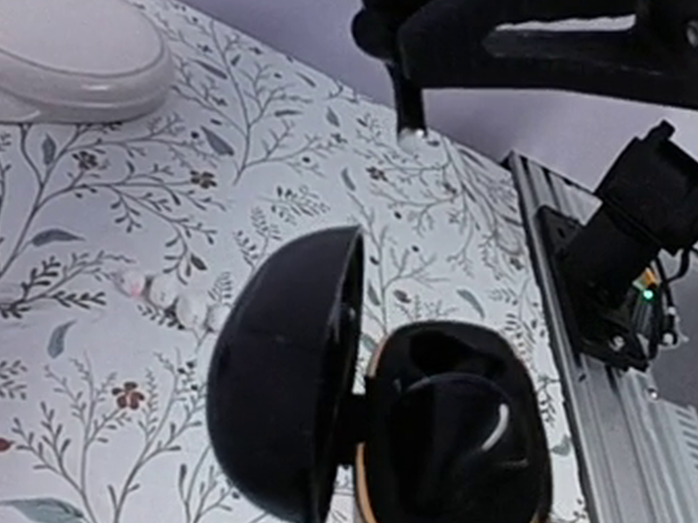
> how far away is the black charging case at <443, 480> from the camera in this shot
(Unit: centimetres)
6.9 cm
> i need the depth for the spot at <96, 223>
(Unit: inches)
13.9 in
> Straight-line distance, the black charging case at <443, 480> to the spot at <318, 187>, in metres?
0.427 m
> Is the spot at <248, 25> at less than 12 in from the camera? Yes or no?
no
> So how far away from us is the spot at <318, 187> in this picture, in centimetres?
48.9 cm
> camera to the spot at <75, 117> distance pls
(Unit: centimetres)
40.3 cm
